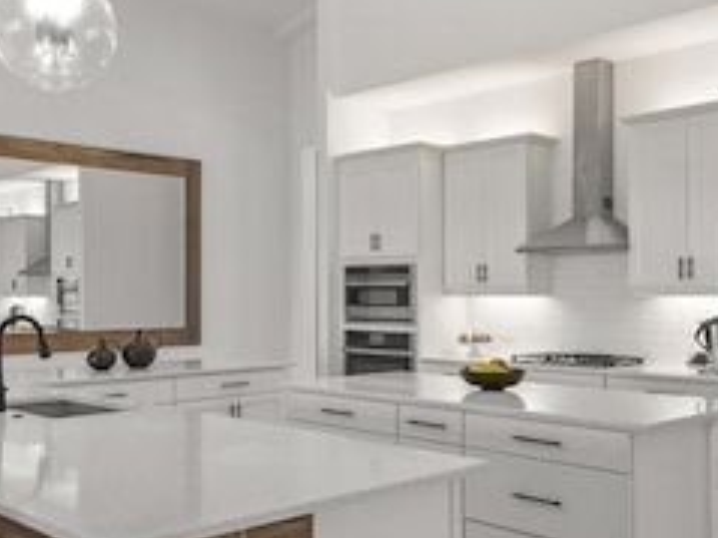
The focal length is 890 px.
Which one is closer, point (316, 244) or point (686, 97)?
point (686, 97)

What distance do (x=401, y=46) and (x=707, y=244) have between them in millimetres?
2322

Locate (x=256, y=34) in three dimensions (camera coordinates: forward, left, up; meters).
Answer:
(8.13, 0.95, 2.14)

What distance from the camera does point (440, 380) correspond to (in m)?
4.35

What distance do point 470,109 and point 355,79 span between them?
0.92 m

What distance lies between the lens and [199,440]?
2437 mm

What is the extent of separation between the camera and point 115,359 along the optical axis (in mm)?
4902

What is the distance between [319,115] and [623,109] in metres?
2.12

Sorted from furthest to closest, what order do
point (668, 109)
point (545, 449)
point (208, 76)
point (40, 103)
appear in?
point (208, 76)
point (40, 103)
point (668, 109)
point (545, 449)

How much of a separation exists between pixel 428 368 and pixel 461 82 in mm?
1942

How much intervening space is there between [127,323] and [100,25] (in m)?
4.75

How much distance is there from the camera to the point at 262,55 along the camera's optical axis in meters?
8.18

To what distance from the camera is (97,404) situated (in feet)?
11.4

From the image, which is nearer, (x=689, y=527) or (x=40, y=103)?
(x=689, y=527)

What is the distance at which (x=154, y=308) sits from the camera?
7289mm

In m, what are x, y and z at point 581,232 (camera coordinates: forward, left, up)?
(5.56, -1.36, 0.22)

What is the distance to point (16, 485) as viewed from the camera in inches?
72.9

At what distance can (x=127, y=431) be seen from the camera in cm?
260

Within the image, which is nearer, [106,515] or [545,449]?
[106,515]

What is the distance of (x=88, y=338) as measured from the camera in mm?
6881

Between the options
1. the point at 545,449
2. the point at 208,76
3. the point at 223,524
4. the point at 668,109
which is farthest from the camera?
the point at 208,76

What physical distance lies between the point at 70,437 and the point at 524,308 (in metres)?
4.25

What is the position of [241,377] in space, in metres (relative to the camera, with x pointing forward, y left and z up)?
(5.39, 0.73, -0.66)
